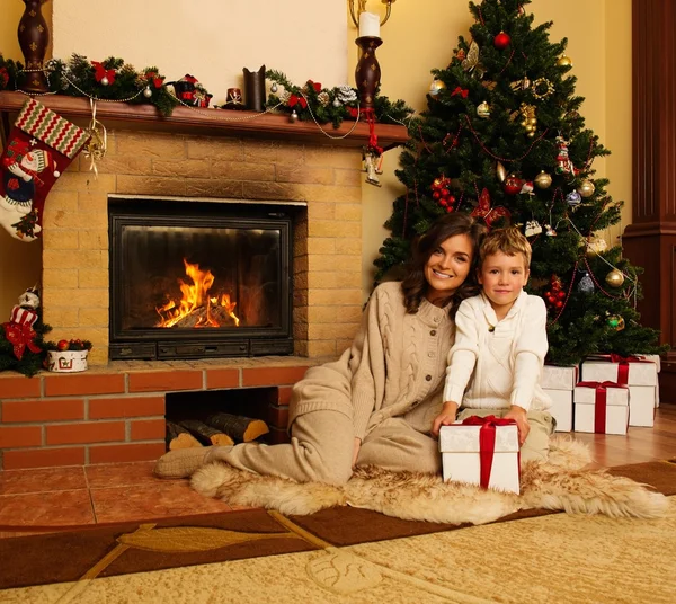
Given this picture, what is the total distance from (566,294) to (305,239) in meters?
1.21

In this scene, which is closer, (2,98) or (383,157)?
(2,98)

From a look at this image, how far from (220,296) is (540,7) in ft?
8.28

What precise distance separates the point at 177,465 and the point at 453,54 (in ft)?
8.41

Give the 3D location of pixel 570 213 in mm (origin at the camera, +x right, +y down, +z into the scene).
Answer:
(1082, -411, 3303)

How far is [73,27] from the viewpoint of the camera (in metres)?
2.68

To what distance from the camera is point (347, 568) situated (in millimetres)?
1520

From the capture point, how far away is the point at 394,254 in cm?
336

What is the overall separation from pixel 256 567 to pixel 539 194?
239 cm

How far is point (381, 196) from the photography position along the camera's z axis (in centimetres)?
360

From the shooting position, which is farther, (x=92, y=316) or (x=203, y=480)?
(x=92, y=316)

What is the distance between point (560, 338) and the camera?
306cm

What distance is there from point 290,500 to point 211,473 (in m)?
0.35

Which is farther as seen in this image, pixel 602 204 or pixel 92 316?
pixel 602 204

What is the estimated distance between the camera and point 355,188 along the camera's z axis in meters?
3.14

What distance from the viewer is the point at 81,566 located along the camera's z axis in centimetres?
153

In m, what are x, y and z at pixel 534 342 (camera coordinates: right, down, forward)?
(0.61, 0.12, 2.22)

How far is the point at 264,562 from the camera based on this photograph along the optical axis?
1547 millimetres

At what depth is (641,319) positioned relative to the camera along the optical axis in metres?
3.98

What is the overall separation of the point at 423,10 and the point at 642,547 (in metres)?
2.93

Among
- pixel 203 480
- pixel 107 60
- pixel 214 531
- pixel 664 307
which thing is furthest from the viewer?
pixel 664 307

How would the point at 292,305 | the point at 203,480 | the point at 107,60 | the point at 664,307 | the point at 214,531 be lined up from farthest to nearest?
the point at 664,307
the point at 292,305
the point at 107,60
the point at 203,480
the point at 214,531

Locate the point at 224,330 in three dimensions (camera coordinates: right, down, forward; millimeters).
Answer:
(-481, 122, 3018)
